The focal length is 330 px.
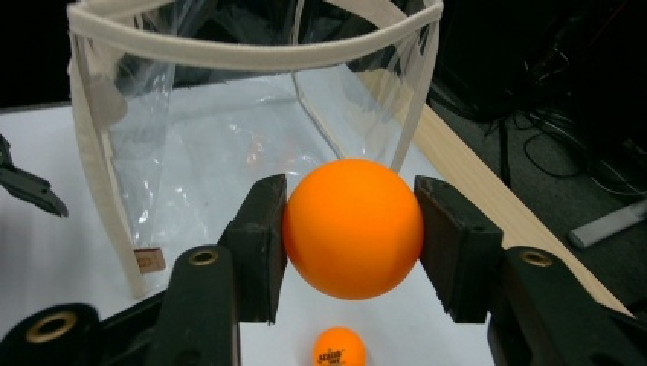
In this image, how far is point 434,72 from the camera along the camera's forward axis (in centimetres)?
162.8

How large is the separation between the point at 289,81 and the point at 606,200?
1.52 m

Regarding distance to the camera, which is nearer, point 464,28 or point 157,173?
point 157,173

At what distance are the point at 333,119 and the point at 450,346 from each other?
0.29 metres

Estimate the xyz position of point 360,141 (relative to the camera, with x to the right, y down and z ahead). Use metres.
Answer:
(0.049, -0.053, 0.425)

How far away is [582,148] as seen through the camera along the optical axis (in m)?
1.53

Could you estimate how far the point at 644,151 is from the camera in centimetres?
148.1

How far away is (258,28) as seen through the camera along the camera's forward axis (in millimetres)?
392

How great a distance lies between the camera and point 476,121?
1554 mm

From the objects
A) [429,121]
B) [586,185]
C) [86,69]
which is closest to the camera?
[86,69]

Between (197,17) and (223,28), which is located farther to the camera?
(223,28)

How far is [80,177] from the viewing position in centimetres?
33.1

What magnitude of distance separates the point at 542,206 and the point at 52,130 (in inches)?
58.37

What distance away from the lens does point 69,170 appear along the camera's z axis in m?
0.33

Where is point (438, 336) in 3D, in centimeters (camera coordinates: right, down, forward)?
(10.0, 13.4, 28.6)

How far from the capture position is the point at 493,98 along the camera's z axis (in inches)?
59.27

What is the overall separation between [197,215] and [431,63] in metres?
0.25

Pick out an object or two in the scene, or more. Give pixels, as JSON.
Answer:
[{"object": "orange ball", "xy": [353, 227]}]
